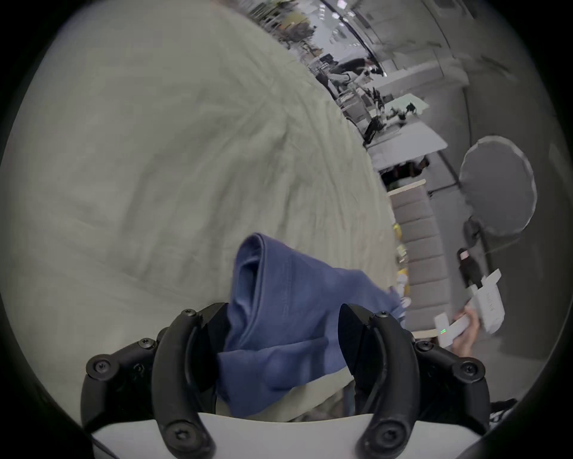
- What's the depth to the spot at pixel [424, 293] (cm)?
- The depth is 83.0 centimeters.
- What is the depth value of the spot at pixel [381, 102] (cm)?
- The spot at pixel [381, 102] sits about 186.1 centimeters away.
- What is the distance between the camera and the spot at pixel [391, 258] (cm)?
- Somewhere near 66.3 centimeters.
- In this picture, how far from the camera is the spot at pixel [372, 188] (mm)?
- Around 596 millimeters.
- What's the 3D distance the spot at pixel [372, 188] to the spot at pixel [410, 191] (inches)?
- Close to 37.7 inches.
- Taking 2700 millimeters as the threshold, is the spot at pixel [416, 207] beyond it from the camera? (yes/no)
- no
